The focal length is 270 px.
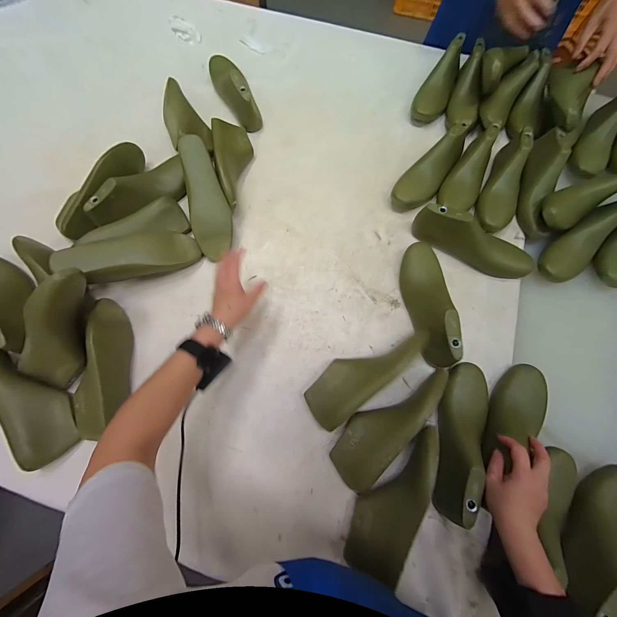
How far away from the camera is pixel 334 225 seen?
24.03 inches

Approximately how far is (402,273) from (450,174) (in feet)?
0.89

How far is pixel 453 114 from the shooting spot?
68.1 cm

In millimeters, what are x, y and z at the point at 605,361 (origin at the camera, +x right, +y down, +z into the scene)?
(600, 107, 544)

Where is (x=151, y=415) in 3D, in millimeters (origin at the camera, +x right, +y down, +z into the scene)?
(-192, 131, 329)

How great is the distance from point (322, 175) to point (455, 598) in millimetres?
832

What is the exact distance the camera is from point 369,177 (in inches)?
25.38

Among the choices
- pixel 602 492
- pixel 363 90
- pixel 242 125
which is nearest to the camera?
pixel 602 492

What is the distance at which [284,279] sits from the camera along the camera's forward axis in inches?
22.76

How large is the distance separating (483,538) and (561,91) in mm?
907

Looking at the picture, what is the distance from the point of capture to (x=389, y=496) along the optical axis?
1.383 ft

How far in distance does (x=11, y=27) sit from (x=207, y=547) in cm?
147.1

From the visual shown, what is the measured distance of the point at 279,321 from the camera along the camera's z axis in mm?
552

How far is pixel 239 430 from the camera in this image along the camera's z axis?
0.50 metres

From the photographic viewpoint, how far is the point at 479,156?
0.58m

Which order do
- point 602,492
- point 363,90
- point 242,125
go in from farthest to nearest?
point 363,90
point 242,125
point 602,492

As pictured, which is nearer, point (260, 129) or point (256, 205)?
point (256, 205)

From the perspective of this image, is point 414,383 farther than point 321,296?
No

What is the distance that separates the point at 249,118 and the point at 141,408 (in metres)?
0.68

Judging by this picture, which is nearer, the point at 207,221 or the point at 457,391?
the point at 457,391

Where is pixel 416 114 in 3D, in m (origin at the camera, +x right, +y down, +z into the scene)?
(0.272, -0.490, 0.680)

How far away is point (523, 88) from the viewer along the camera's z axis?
2.169 ft

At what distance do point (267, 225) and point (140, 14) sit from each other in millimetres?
849
